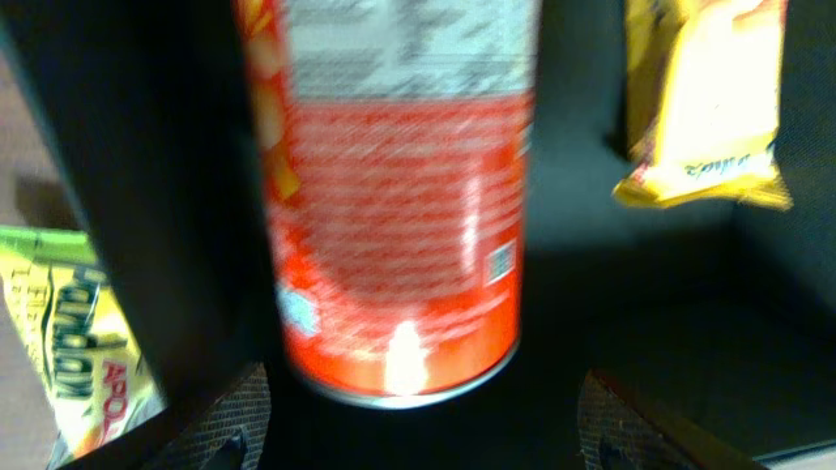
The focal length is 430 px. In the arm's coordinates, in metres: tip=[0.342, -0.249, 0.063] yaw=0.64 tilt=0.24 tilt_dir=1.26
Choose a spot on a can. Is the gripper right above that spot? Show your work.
Can: at (393, 78)
Where the gripper would land: (417, 385)
Gap right in the image ≈ -0.005 m
Gap up in the image ≈ 0.065 m
Image right, in the arm's axes = (cos(yaw), sin(yaw)) = (cos(0.64), sin(0.64)) = (0.802, 0.597)
Image up, in the arm's axes = (-sin(yaw), cos(yaw)) = (-0.597, 0.802)
Move = gap right × image right + gap up × image up = -0.005 × (0.802, 0.597) + 0.065 × (-0.597, 0.802) = (-0.043, 0.049) m
Target = tip + move = (0.342, -0.249) + (-0.043, 0.049) = (0.299, -0.200) m
Length of the move = √((-0.043)² + 0.049²) = 0.065 m
Lined up (within 0.02 m)? 0.065 ≥ 0.02, so no
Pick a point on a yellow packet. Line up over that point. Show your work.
Yellow packet: at (703, 43)
Where the gripper would land: (417, 385)
Gap right in the image ≈ 0.088 m
Gap up in the image ≈ 0.078 m
Image right, in the arm's axes = (cos(yaw), sin(yaw)) = (cos(0.64), sin(0.64)) = (0.802, 0.597)
Image up, in the arm's axes = (-sin(yaw), cos(yaw)) = (-0.597, 0.802)
Move = gap right × image right + gap up × image up = 0.088 × (0.802, 0.597) + 0.078 × (-0.597, 0.802) = (0.024, 0.115) m
Target = tip + move = (0.342, -0.249) + (0.024, 0.115) = (0.366, -0.134) m
Length of the move = √(0.024² + 0.115²) = 0.117 m
Lined up to begin with (within 0.02 m)? 0.117 ≥ 0.02, so no
